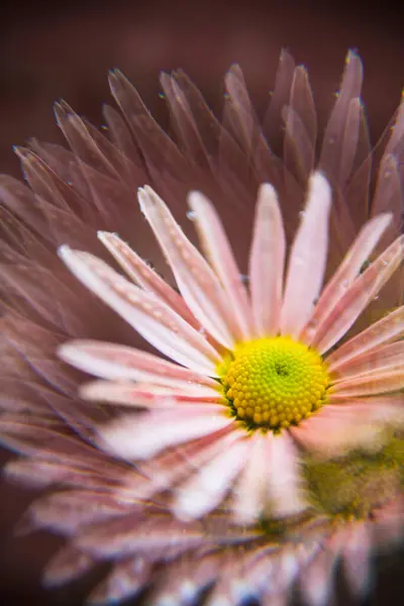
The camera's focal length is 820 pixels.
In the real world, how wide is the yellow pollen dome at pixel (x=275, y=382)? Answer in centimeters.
The yellow pollen dome at pixel (x=275, y=382): about 1.5 centimeters.
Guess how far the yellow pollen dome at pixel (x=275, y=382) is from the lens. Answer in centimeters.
11.4 centimeters, roughly.
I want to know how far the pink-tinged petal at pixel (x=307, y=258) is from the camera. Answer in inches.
It's 4.6 inches away.
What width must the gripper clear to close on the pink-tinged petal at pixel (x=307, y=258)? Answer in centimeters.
It's about 0.5 centimeters across.
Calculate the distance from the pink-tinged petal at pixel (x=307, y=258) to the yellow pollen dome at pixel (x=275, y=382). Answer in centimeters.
roughly 1.9 centimeters
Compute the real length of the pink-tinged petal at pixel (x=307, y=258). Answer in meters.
Probably 0.023 meters.
